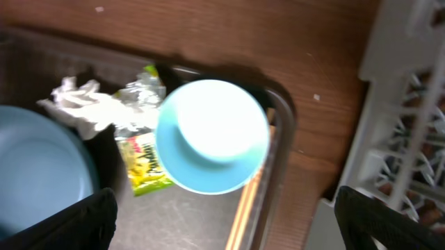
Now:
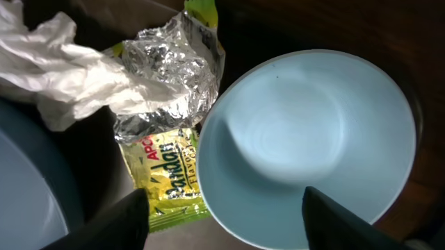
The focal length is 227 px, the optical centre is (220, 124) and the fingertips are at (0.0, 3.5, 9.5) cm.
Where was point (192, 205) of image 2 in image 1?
[162, 178]
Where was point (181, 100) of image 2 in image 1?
[150, 116]
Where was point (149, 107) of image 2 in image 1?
[134, 121]
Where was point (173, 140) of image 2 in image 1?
[149, 140]
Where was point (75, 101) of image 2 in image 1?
[96, 121]
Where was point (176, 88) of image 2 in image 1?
[147, 110]
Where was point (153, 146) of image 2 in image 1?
[138, 145]
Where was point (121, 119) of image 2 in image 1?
[119, 128]
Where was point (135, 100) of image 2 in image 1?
[126, 118]
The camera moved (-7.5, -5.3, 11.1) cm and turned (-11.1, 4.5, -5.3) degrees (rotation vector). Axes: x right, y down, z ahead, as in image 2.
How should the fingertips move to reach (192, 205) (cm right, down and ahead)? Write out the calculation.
Same point in image 1: (162, 178)
Lens distortion: small
With the camera's turn undone = (162, 178) rotated by (11.1, -4.5, 5.3) degrees = (141, 127)
Shift in y = 127 − 205 = -78 px
Pixels from centre = 127 − 124 = 3 px
Depth = (focal length × move down − pixels from centre × move ahead) ÷ shift = (227 × (-5.3) − 3 × 11.1) ÷ (-78) = (-1203.1 − 33.3) ÷ (-78) = -1236.4 ÷ (-78) = 15.9 cm
Right of the camera = (x − centre x) × depth ÷ focal length = (192 − 220) × 15.9 ÷ 227 = -2.0 cm
Down from the camera = (y − centre y) × depth ÷ focal length = (205 − 124) × 15.9 ÷ 227 = 5.7 cm
From the fingertips = (right, down, depth) − fingertips = (-2.0, 5.7, 15.9) − (0.0, 3.5, 9.5) = (-2.0, 2.2, 6.4) cm
Between the fingers? no
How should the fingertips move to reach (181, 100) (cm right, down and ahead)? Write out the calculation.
Same point in image 1: (150, 116)
Lens distortion: small
With the camera's turn undone = (150, 116) rotated by (11.1, -4.5, 5.3) degrees = (131, 62)
Shift in x = 131 − 181 = -50 px
Pixels from centre = 131 − 220 = -89 px
Depth = (focal length × move right − pixels from centre × move ahead) ÷ shift = (227 × (-7.5) − (-89) × 11.1) ÷ (-50) = (-1702.5 − (-987.9)) ÷ (-50) = -714.6 ÷ (-50) = 14.3 cm
Right of the camera = (x − centre x) × depth ÷ focal length = (181 − 220) × 14.3 ÷ 227 = -2.5 cm
Down from the camera = (y − centre y) × depth ÷ focal length = (100 − 124) × 14.3 ÷ 227 = -1.5 cm
From the fingertips = (right, down, depth) − fingertips = (-2.5, -1.5, 14.3) − (0.0, 3.5, 9.5) = (-2.5, -5.0, 4.8) cm
Between the fingers? no
